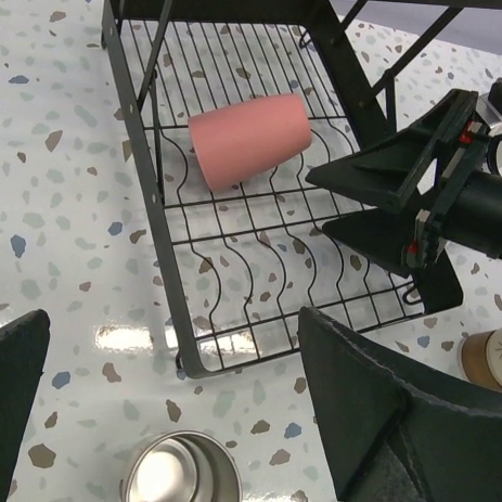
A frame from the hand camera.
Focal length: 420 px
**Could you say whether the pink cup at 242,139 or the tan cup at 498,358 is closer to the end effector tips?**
pink cup

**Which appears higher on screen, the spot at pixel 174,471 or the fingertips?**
the fingertips

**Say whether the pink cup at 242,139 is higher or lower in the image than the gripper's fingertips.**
higher

